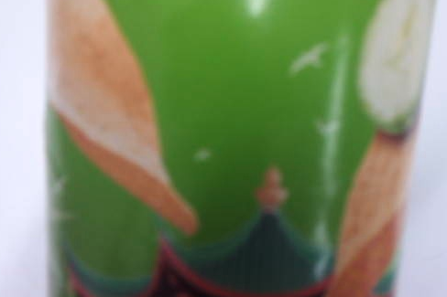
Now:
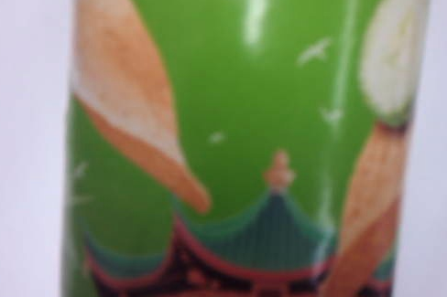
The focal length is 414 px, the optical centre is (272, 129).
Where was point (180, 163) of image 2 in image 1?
moved
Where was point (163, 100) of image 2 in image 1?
moved
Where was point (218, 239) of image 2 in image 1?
moved
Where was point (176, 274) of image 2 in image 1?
moved
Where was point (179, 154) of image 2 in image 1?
moved
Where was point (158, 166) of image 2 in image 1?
moved
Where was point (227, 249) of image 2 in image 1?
moved
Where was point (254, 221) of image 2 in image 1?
moved
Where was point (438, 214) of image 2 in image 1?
out of view
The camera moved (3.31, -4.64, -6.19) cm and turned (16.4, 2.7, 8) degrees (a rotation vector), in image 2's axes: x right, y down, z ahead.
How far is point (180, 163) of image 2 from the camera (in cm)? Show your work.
Match in image 1: it moved, so can't triangulate
Depth by eye: about 6.1 cm
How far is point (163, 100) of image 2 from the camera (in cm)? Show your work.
Match in image 1: it moved, so can't triangulate
Depth by eye: about 6.2 cm
